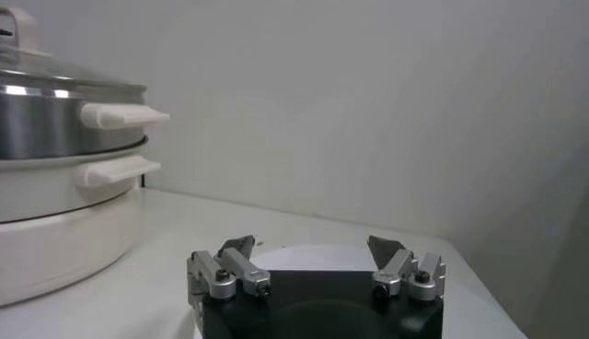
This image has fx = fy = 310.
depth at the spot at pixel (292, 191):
0.602 m
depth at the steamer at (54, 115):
0.266 m
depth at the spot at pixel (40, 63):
0.283 m
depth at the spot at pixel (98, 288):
0.327 m
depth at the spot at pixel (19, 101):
0.247 m
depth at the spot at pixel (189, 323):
0.296 m
